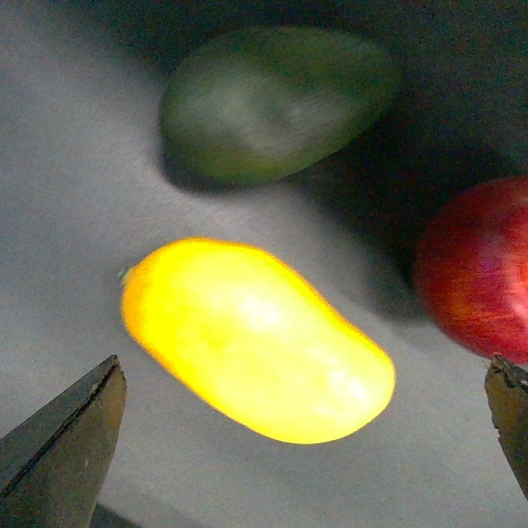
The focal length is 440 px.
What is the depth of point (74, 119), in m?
0.19
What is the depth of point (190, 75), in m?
0.15
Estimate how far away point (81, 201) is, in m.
0.20
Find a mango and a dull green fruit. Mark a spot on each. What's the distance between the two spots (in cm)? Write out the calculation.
Mango: at (255, 336), depth ≈ 16.0 cm
Dull green fruit: at (277, 99), depth ≈ 14.9 cm
Difference across the image ≈ 8.2 cm
Depth difference = 16.0 - 14.9 = 1.1 cm
Straight-line distance = √(difference across the image² + depth difference²) = √(8.2² + 1.1²) = 8.3 cm
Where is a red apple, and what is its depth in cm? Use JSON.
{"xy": [519, 270], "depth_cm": 15.7}
